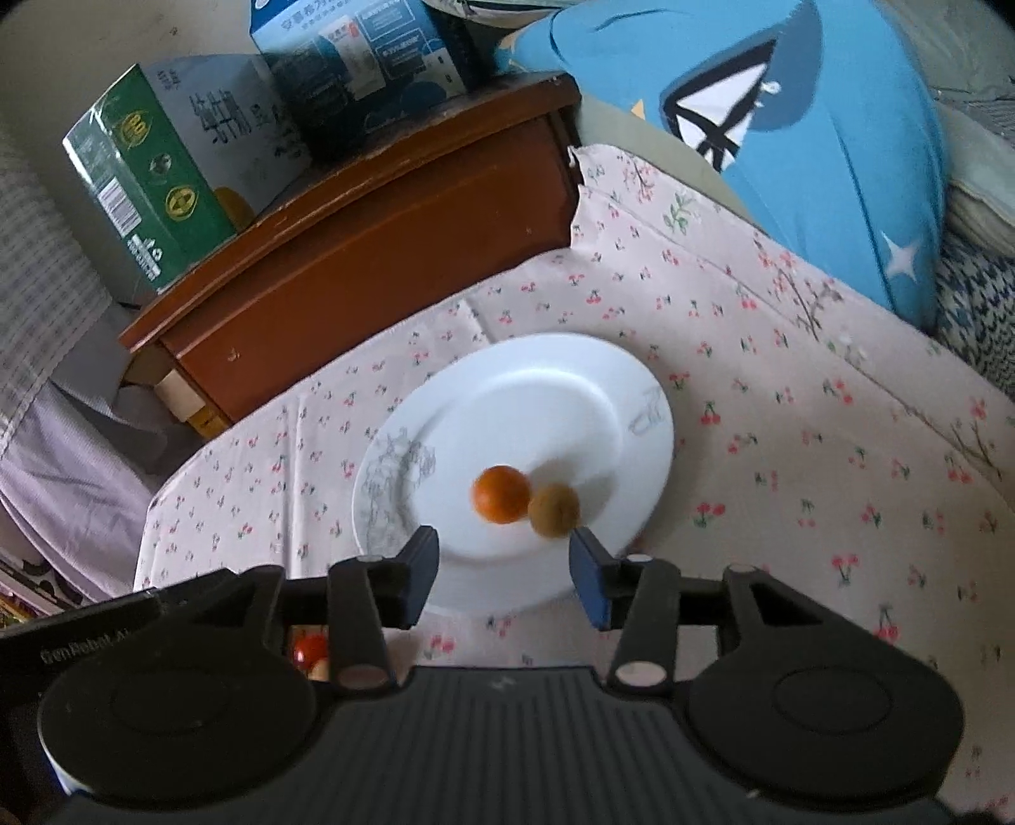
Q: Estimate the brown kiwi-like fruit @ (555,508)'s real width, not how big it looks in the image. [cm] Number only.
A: 2.6
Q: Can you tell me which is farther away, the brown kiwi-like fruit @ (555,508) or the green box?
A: green box
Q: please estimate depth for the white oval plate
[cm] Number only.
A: 29.1
